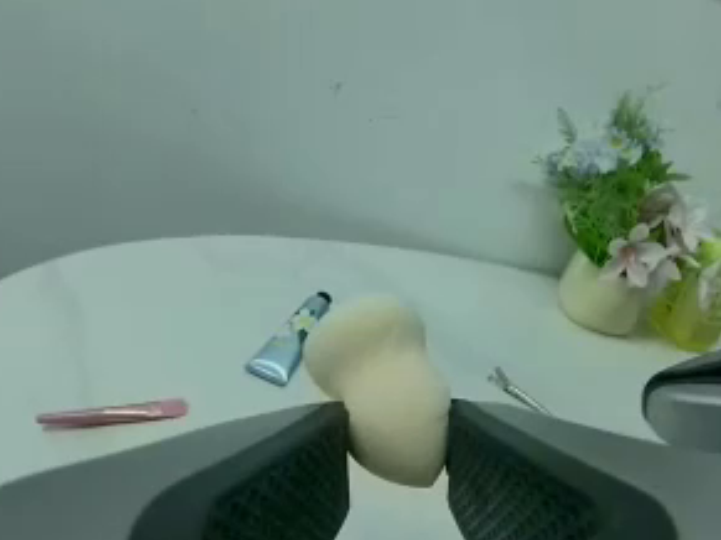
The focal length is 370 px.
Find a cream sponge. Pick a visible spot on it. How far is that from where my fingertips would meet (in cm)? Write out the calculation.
Where the fingertips would meet: pixel (425, 398), depth ~ 11.0 cm
Cream sponge: pixel (367, 362), depth ~ 9.4 cm
Forward = object depth - fingertip depth = 9.4 - 11.0 = -1.6 cm
Right of the fingertips ~ -1.6 cm
Down from the fingertips ~ -1.8 cm
Distance = sqrt(forward**2 + right**2 + down**2) = sqrt((-1.6)**2 + (-1.6)**2 + (-1.8)**2) = 2.9 cm
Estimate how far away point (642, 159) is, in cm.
38.0
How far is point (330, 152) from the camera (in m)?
0.57
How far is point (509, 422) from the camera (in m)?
0.07
